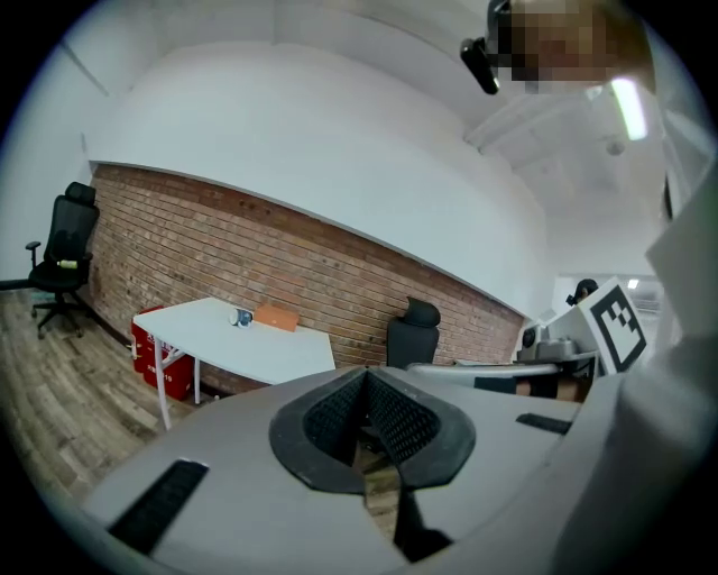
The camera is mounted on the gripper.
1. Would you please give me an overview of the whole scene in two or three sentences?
A fisheye camera looks over a gripper with dark, textured jaws into an office-like room with a wood-look floor. A table with a few small items on it stands by a brick wall, with a red object beneath it and office chairs nearby. On the right there is a panel with a black and white square marker, and a blurred-out face is at the top.
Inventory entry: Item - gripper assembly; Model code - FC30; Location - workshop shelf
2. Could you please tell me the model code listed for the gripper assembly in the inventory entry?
The model code listed for the gripper assembly is FC30.
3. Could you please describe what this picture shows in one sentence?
It is a wide-angle view past a gripper's dark jaws into a room with a white table, black office chairs and a wall that is part brick and part white.
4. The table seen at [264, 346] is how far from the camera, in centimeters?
61.2 centimetres from the camera.
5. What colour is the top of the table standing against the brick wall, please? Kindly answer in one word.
White
